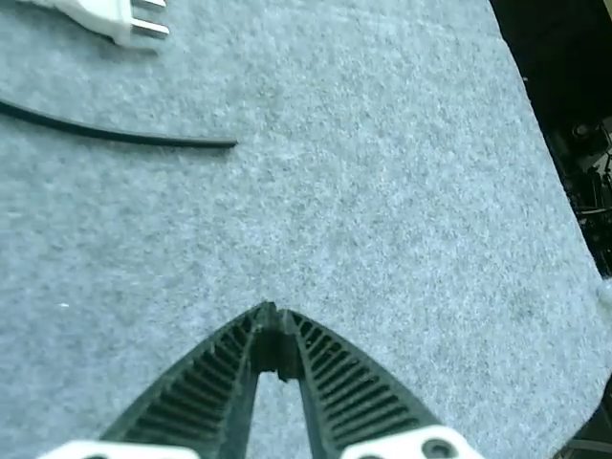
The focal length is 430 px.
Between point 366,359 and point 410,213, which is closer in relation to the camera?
point 366,359

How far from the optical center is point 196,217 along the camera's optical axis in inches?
6.76

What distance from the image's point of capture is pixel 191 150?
178 mm

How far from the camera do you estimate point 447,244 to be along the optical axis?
0.264m

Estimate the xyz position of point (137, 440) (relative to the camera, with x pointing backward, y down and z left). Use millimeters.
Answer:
(-77, 37, 32)

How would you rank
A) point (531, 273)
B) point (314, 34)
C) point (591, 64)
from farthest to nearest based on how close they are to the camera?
point (591, 64), point (531, 273), point (314, 34)

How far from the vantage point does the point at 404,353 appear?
220 millimetres

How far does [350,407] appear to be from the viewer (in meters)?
0.086

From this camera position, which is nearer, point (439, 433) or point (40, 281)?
point (439, 433)

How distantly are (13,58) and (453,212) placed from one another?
0.236m

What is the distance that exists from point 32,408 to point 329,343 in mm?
93

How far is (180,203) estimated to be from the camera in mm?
169

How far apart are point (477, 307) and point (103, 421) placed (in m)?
0.210

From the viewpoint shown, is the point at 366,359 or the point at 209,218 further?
the point at 209,218

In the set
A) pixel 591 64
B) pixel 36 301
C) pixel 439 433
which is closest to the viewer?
pixel 439 433

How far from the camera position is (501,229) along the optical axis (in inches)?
11.98

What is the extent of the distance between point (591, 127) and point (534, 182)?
100.3 centimetres

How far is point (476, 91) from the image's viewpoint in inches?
13.21

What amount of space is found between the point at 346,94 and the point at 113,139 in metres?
0.133

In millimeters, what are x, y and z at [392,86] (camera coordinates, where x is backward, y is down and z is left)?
(-272, -90, -47)

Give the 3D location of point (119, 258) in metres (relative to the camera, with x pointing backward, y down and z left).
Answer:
(-0.151, 0.010, 0.069)

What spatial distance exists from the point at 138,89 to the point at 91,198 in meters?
0.049

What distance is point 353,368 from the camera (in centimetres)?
9.7
